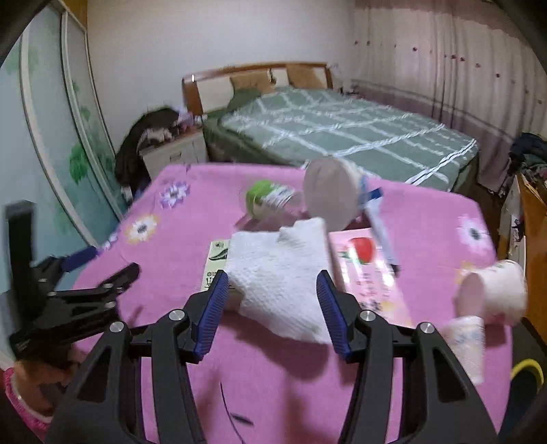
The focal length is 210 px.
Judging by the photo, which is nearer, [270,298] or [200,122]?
[270,298]

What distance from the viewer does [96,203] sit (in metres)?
1.015

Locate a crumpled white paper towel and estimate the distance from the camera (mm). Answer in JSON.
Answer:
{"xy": [280, 273], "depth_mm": 171}

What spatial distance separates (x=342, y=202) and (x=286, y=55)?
8.613ft

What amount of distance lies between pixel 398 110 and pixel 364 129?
1061 millimetres

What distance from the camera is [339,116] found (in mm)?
1365

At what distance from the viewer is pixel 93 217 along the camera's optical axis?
3.032 ft

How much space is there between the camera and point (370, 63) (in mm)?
2139

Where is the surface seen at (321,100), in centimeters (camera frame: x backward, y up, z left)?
(-187.4, 127.1, -52.2)

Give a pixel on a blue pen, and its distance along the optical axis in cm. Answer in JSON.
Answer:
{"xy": [379, 228], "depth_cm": 21.6}

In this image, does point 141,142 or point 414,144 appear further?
point 141,142

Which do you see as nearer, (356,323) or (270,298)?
(356,323)

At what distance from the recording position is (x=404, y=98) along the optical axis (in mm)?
2017

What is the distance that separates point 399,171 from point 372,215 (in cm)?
60.4

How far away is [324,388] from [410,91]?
123.25 inches

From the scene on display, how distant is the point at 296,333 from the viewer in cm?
13.4

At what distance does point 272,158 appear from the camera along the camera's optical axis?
0.946m

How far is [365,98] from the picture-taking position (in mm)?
2540

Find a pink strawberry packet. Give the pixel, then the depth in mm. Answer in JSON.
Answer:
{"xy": [365, 269], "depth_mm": 167}

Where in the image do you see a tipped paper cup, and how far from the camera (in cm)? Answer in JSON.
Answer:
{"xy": [333, 191], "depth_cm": 23.2}

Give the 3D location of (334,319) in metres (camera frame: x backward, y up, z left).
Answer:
(-0.079, -0.040, -0.026)
